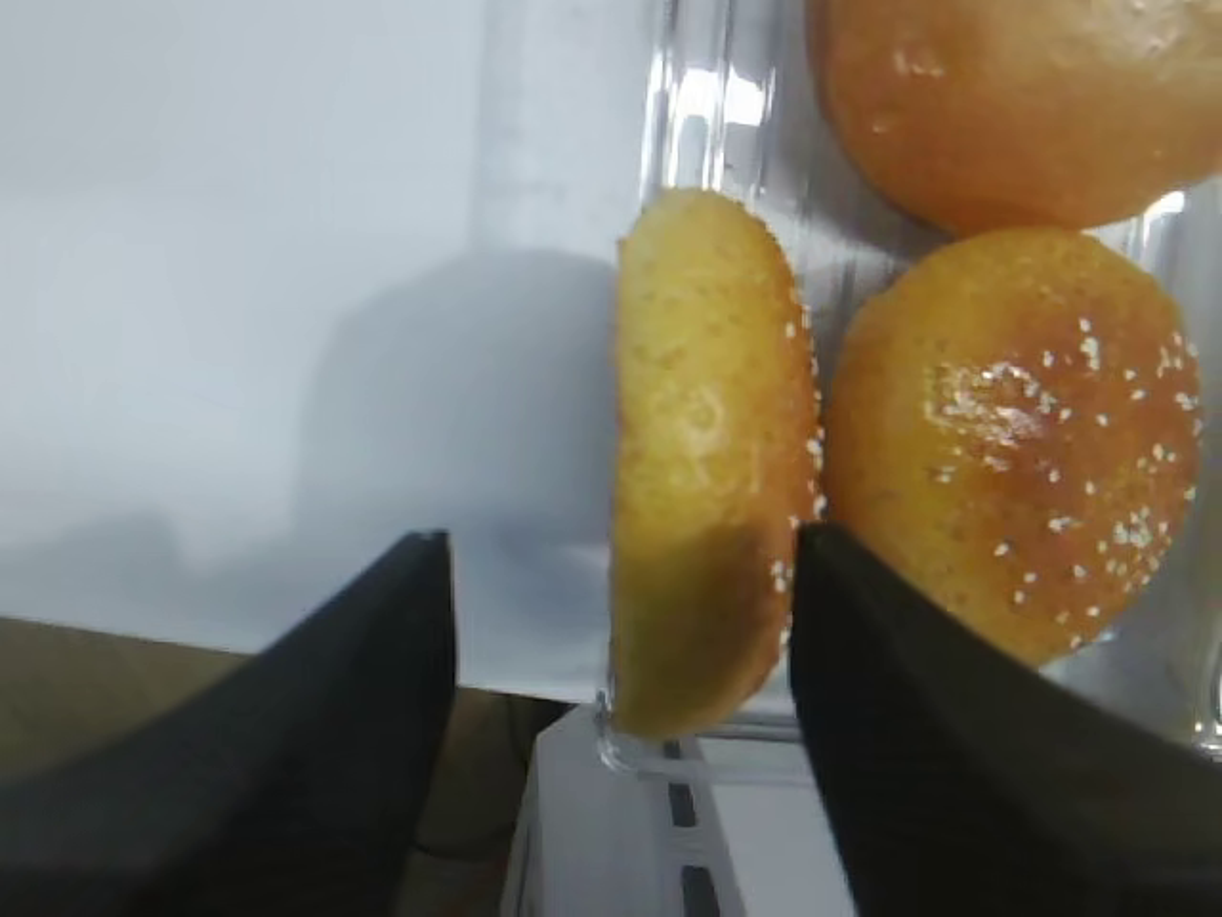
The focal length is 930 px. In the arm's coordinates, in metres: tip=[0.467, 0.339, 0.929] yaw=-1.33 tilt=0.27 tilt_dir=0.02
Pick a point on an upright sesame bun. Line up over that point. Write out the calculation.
Upright sesame bun: at (711, 461)
Spot straight below the gripper: (617, 613)
Offset right in the image ≈ 0.013 m
Offset up in the image ≈ 0.020 m
Image right, in the arm's axes = (cos(yaw), sin(yaw)) = (cos(-1.33), sin(-1.33)) = (0.238, -0.971)
Image up, in the arm's axes = (-sin(yaw), cos(yaw)) = (0.971, 0.238)
Move = offset right * image right + offset up * image up = 0.013 * (0.238, -0.971) + 0.020 * (0.971, 0.238) = (0.023, -0.008) m
Goal = tip + move = (0.467, 0.339) + (0.023, -0.008) = (0.490, 0.331) m
Length of the move = sqrt(0.023^2 + (-0.008)^2) = 0.024 m
Lined up before the move (within 0.02 m)? 0.024 >= 0.02, so no
